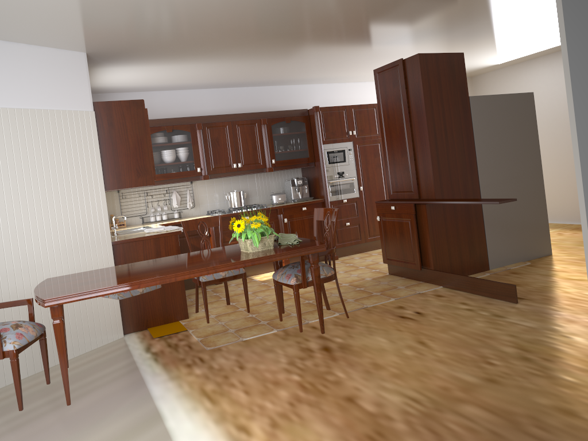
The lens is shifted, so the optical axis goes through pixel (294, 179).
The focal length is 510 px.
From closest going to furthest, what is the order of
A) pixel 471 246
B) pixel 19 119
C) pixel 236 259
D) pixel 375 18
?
pixel 236 259
pixel 19 119
pixel 375 18
pixel 471 246

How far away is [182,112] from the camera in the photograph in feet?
21.5

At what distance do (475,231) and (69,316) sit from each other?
374 cm

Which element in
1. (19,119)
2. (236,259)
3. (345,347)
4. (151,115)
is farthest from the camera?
(151,115)

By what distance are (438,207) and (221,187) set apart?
119 inches

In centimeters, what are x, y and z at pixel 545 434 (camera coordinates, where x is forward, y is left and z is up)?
(214, -106, -107)

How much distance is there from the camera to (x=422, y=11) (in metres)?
4.33

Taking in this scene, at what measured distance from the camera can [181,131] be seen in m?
6.07

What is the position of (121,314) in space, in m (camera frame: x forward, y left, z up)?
(4.41, 1.50, -1.17)

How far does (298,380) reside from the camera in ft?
9.86

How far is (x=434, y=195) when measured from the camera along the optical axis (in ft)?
15.9

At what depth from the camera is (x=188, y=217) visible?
6.40m

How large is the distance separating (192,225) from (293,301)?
1348 mm

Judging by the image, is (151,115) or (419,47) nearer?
(419,47)

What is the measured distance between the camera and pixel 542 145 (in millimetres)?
7562

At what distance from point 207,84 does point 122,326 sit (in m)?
3.22

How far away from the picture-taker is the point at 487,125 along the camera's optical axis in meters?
5.14

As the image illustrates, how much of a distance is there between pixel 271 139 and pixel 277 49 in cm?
170

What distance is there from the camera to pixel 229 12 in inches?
147

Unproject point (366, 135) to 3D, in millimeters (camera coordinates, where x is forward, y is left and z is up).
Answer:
(7028, -998, 610)

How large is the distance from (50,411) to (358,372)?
1.83 m

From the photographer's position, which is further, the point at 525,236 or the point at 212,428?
the point at 525,236

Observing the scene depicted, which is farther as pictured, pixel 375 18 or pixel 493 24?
pixel 493 24
